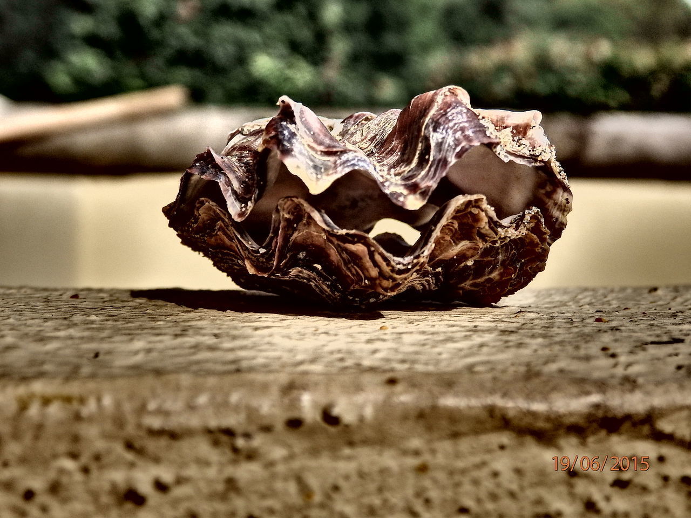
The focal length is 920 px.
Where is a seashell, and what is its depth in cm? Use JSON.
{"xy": [373, 177], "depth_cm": 20.2}
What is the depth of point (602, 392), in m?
0.170
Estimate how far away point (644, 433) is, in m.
0.170
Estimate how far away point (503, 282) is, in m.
0.227
